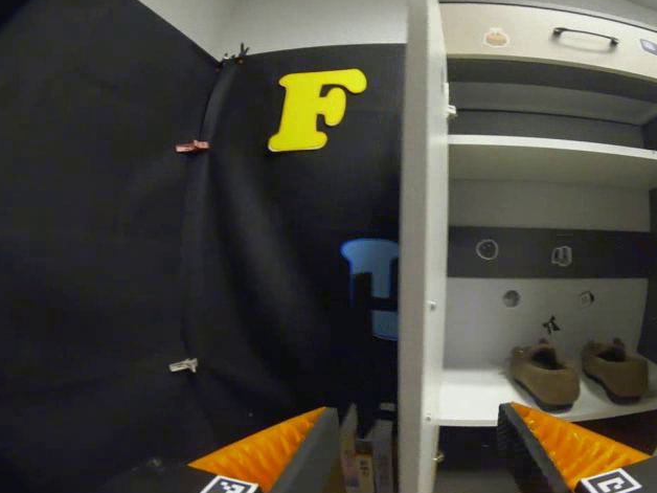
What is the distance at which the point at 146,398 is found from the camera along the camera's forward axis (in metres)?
0.719

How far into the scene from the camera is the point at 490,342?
2.116 feet

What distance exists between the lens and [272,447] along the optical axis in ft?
0.352

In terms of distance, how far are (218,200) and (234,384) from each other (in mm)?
617

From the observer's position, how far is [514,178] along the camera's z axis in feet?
1.952

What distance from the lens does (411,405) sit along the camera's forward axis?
7.03 inches

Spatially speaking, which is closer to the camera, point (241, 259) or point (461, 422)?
point (461, 422)

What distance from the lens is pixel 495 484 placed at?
0.393 meters

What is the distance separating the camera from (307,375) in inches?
36.99

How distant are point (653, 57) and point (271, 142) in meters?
0.997

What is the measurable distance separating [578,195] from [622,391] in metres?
0.484

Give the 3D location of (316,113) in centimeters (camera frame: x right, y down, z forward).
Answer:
(-5.8, -46.8, 97.9)

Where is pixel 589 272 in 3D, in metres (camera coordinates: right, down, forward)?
(0.561, 0.065, 0.565)

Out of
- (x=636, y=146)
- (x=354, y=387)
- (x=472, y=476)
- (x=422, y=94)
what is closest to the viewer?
(x=422, y=94)

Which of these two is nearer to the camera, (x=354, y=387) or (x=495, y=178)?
(x=495, y=178)

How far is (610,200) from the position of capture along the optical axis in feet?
1.781

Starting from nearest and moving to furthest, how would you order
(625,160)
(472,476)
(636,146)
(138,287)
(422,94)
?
1. (422,94)
2. (625,160)
3. (472,476)
4. (636,146)
5. (138,287)

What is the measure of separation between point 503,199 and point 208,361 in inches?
36.66

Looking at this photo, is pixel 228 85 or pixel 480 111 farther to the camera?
pixel 228 85

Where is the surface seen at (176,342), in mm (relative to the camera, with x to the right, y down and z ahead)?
(-457, 302, 868)

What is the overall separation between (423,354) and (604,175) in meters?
0.579

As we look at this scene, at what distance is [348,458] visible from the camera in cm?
57.2

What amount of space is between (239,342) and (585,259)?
0.948m
